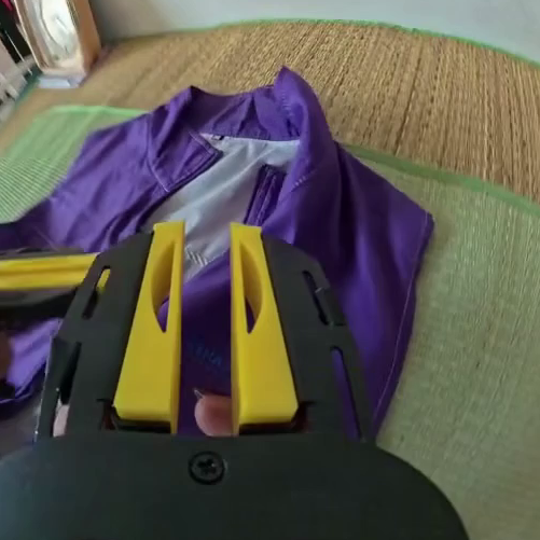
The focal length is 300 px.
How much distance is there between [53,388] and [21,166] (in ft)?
1.94

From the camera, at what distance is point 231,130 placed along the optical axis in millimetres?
293

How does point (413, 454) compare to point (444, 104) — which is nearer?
point (413, 454)

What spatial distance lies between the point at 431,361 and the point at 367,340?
4.8 centimetres

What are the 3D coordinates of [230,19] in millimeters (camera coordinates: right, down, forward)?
(-51, -441, 417)

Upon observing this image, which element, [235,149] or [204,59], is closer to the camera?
[235,149]

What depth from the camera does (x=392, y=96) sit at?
27.9 cm

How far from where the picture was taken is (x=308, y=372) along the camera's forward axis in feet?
0.24

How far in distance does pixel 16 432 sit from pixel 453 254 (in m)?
0.40

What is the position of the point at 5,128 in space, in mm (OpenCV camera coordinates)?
(-685, -362, 529)

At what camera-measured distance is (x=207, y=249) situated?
250 mm

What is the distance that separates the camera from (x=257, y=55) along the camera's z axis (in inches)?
14.18

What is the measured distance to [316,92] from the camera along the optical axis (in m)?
0.31

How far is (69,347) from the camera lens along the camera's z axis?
64 millimetres

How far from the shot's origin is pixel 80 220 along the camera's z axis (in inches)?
11.70

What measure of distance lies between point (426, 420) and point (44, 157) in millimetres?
612

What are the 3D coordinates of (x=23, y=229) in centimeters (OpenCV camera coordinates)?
(-32.9, -4.8, 31.2)

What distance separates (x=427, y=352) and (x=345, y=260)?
86mm

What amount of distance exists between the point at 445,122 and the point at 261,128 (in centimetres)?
18.9

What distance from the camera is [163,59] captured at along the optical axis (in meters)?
0.43

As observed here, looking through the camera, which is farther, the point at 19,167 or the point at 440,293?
the point at 19,167

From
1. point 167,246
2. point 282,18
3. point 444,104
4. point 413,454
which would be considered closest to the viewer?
point 167,246

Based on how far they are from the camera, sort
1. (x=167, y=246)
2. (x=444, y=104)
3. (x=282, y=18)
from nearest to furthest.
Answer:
(x=167, y=246) < (x=444, y=104) < (x=282, y=18)
